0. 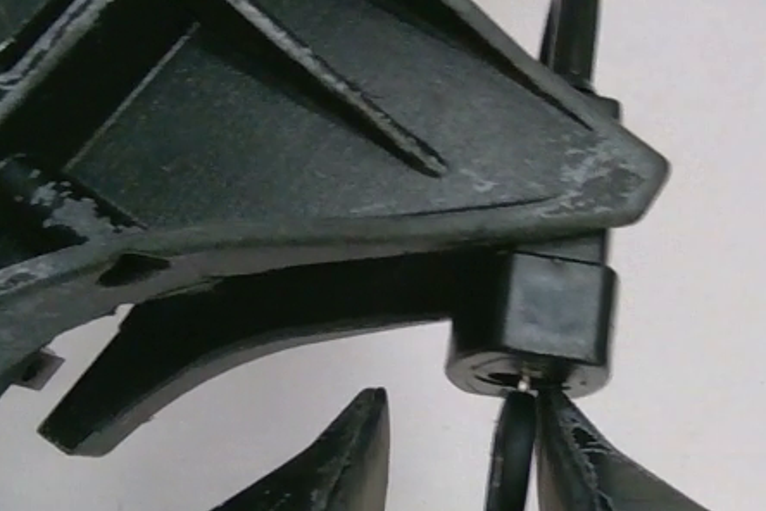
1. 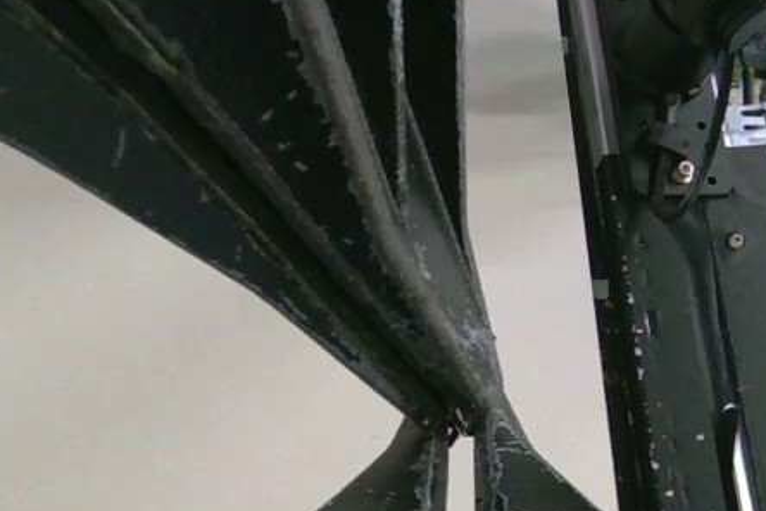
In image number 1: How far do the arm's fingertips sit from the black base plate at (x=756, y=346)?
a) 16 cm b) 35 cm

b

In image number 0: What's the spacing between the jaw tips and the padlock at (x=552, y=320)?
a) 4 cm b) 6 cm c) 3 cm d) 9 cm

a

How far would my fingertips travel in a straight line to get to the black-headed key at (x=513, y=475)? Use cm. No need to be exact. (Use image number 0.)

2 cm

